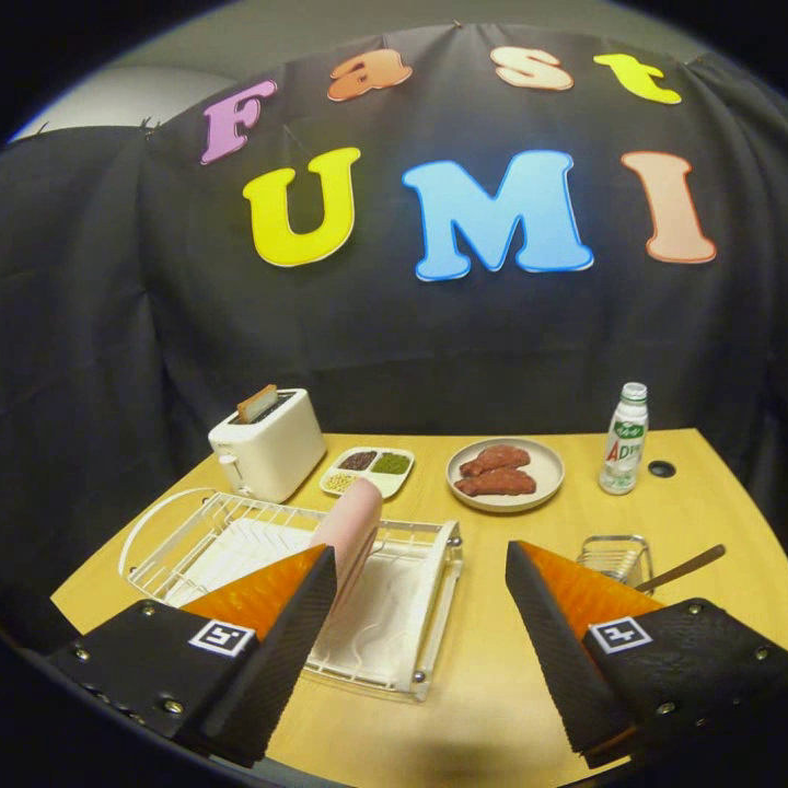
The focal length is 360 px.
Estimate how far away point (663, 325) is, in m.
0.60
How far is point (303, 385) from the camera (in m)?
0.78
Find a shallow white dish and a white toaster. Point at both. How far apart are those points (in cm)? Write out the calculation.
Shallow white dish: pixel (545, 463), depth ~ 55.9 cm
White toaster: pixel (268, 450), depth ~ 53.4 cm
Difference in the image plane ~ 44.9 cm
Depth difference = 55.9 - 53.4 = 2.5 cm
Straight-line distance = sqrt(difference in the image plane**2 + depth difference**2) = sqrt(44.9**2 + 2.5**2) = 45.0 cm
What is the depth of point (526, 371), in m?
0.69
